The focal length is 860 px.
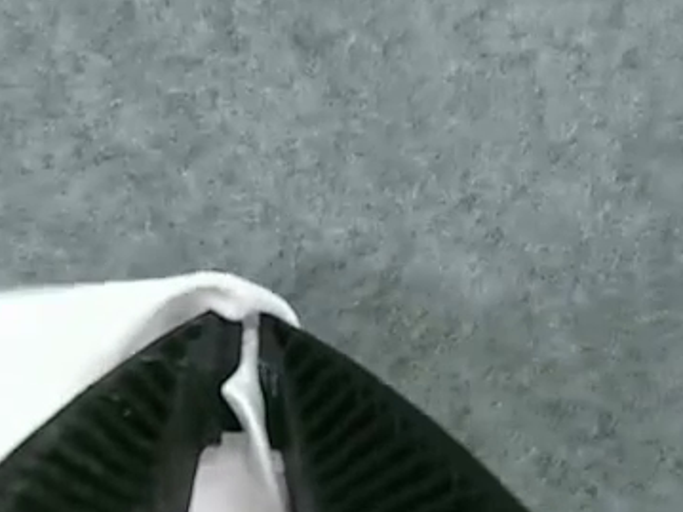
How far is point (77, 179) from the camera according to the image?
0.18 meters

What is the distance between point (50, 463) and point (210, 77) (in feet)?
0.34

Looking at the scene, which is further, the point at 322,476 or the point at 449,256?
the point at 449,256

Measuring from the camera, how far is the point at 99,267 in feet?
0.59

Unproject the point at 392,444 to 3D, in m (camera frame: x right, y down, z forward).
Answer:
(0.006, 0.023, 0.107)

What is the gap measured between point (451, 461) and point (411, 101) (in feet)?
0.36

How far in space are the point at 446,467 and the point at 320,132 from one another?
103 millimetres

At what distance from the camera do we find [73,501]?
0.09 m

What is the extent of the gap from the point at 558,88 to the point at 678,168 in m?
0.04

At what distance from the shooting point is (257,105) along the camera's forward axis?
0.609 feet

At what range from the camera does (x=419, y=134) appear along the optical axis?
19.6 centimetres

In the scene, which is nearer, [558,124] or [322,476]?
[322,476]

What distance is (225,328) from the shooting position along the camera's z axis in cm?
13.1

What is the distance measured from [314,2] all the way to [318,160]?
0.113 ft

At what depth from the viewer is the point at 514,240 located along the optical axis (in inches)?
8.03

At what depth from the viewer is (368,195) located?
194 millimetres

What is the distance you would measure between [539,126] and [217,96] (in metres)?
0.08

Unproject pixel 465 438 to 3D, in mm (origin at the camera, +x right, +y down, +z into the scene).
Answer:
(29, 42, 205)

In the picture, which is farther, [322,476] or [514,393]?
[514,393]

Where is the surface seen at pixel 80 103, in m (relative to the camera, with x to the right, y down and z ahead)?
(-0.054, -0.031, 0.176)

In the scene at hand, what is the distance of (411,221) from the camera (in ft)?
0.65
